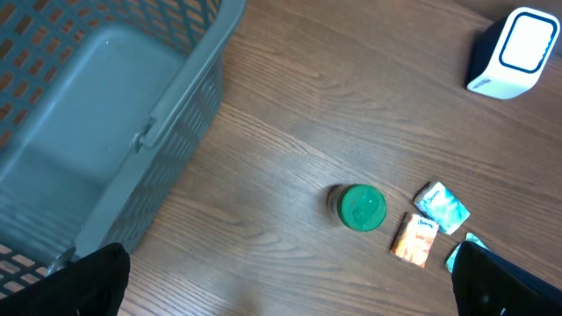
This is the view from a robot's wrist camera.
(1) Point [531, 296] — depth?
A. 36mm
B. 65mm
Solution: B
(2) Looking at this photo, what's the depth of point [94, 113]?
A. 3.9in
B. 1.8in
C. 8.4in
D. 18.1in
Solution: D
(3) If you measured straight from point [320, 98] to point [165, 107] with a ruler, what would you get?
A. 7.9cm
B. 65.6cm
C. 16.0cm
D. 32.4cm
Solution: D
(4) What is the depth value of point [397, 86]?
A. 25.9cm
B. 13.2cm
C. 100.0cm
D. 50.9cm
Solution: D
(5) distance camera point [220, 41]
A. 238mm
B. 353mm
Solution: A
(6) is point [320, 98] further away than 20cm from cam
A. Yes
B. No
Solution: A
